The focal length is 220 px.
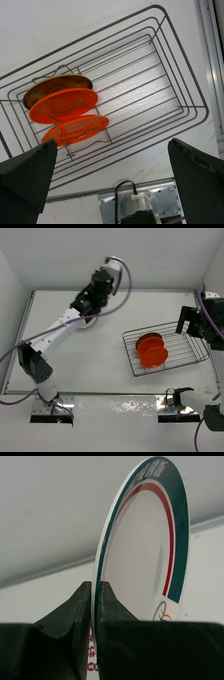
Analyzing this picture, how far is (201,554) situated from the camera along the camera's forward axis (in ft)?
1.80

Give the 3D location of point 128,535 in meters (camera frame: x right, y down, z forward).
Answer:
(0.013, -0.026, 0.170)

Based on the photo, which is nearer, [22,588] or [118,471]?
[118,471]

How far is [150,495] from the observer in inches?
7.04

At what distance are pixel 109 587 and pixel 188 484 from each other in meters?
0.48

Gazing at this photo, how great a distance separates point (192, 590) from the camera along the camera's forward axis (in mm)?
511

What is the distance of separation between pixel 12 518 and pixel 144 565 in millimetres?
464

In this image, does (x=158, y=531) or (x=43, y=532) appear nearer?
(x=158, y=531)

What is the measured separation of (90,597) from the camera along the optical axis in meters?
0.13

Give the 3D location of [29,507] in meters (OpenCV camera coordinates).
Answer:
(-0.203, -0.149, 0.521)

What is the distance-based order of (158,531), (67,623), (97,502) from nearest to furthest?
1. (67,623)
2. (158,531)
3. (97,502)

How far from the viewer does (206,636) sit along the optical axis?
0.03 metres

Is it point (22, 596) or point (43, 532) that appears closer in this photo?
point (43, 532)

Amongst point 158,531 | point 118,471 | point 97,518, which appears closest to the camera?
point 158,531

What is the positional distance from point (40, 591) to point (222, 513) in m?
0.56

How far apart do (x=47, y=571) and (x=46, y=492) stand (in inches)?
11.05

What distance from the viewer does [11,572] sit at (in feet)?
2.40

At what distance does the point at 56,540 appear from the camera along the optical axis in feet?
2.06

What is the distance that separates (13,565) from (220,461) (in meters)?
0.64

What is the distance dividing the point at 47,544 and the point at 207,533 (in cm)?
44.3

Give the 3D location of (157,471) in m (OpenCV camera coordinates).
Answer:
(0.035, -0.074, 0.167)

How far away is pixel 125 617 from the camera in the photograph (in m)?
0.09

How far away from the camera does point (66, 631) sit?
0.07 m
